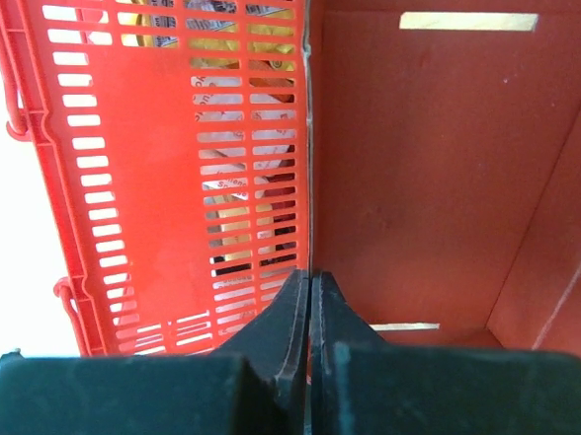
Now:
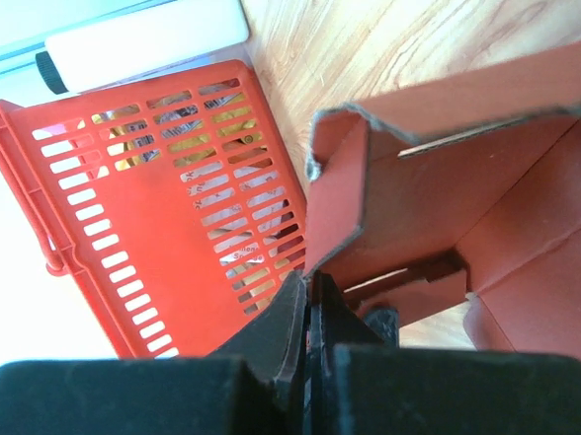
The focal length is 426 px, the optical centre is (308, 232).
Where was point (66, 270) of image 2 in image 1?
[29, 137]
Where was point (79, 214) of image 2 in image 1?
[62, 78]
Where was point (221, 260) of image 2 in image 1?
[204, 184]
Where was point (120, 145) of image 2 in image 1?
[133, 15]
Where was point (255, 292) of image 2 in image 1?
[226, 228]
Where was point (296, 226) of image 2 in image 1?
[293, 175]
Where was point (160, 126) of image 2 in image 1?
[187, 11]
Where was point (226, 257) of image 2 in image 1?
[210, 183]
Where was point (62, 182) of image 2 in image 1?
[52, 33]
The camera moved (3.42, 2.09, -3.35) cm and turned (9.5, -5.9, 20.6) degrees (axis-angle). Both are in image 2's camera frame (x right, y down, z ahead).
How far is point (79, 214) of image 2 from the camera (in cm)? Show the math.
In image 1: (62, 78)
Lens distortion: small
With the camera's turn undone = (62, 78) rotated by (-9.5, 5.9, -20.6) degrees = (100, 238)
Parallax in y = 238 − 214 = 24 px
Pixels from centre = 238 − 232 = 6 px
Depth = (focal length × move down − pixels from centre × move ahead) / parallax = (426 × 2.09 − 6 × (-3.35)) / 24 = (890.34 − (-20.1)) / 24 = 910.44 / 24 = 37.9 cm
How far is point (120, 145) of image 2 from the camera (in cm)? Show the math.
In image 1: (133, 15)
Lens distortion: small
With the camera's turn undone = (133, 15) rotated by (-9.5, 5.9, -20.6) degrees = (143, 162)
Parallax in x = 143 − 120 = 23 px
Pixels from centre = 143 − 308 = -165 px
Depth = (focal length × move right − pixels from centre × move ahead) / parallax = (426 × 3.42 − (-165) × (-3.35)) / 23 = (1456.92 − 552.75) / 23 = 904.17 / 23 = 39.3 cm
